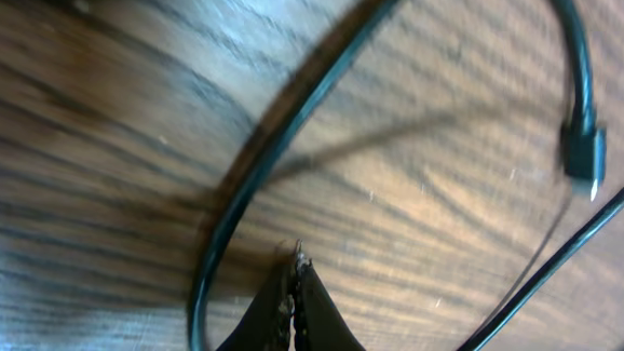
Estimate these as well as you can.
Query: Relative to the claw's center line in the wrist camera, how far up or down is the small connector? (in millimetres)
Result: 18 millimeters up.
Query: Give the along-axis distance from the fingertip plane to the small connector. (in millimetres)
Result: 51 millimeters.
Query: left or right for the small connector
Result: Right.
